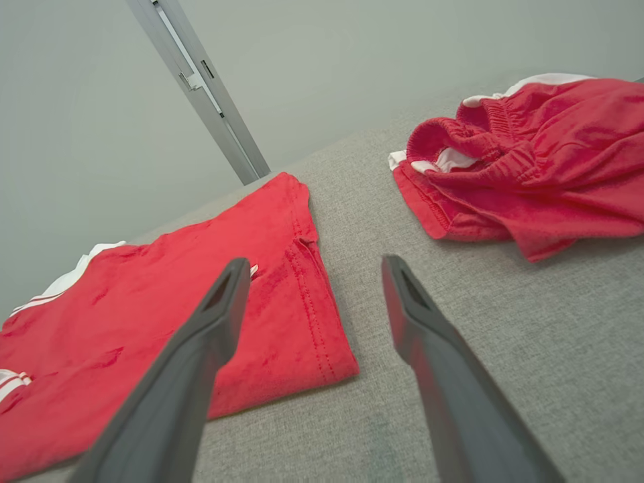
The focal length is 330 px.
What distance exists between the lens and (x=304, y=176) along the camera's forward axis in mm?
374

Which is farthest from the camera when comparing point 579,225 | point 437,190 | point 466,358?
point 437,190

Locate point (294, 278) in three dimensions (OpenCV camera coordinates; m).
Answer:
(-0.018, 0.024, 0.214)

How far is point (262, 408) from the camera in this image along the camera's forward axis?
0.183m

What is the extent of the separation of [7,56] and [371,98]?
693 mm

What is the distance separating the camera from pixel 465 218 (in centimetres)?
19.9

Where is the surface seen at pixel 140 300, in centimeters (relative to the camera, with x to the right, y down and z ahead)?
(-16.9, 5.5, 29.8)

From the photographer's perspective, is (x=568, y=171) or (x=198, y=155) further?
(x=198, y=155)

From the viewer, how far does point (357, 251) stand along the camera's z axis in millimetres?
242

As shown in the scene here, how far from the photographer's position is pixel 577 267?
6.94 inches

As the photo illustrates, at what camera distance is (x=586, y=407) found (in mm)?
137

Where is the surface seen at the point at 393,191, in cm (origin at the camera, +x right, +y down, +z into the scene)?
(6.0, -4.2, 28.1)

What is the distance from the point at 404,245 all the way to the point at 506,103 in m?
0.133

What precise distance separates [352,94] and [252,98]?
8.25 inches

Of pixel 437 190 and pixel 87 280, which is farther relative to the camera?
pixel 87 280

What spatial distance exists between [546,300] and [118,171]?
0.789m

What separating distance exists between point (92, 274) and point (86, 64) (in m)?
0.457

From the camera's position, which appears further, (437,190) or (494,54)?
(494,54)

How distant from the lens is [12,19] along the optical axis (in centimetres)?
50.9

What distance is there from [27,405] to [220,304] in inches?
10.55

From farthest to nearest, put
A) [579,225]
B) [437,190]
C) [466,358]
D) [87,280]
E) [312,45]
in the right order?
[312,45]
[87,280]
[437,190]
[579,225]
[466,358]

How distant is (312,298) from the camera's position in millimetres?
200

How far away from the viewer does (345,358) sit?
0.173m
